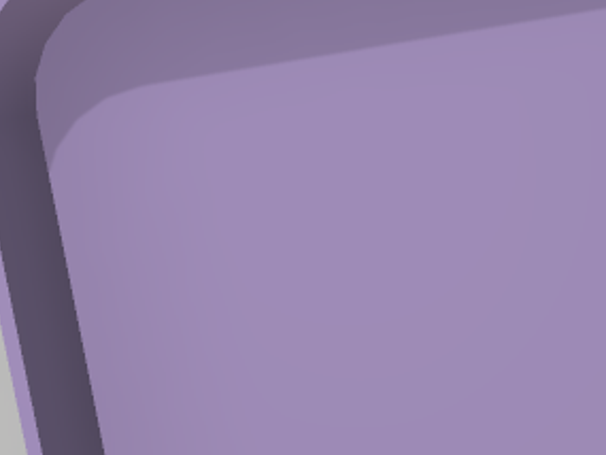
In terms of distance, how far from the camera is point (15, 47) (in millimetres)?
238

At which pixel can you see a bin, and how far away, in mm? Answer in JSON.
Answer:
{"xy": [543, 211], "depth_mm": 275}

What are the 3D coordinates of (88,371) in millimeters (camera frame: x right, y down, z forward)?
(-53, 36, 277)

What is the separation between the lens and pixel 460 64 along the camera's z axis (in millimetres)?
270

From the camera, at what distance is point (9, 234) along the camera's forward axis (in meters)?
0.225

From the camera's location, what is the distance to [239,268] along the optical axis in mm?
275

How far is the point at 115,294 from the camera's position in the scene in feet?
0.901

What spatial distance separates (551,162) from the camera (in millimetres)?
274

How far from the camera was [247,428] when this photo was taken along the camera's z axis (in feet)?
0.920

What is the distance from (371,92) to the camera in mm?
270

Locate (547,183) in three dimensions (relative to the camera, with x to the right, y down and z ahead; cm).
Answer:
(6.3, -1.1, 27.4)
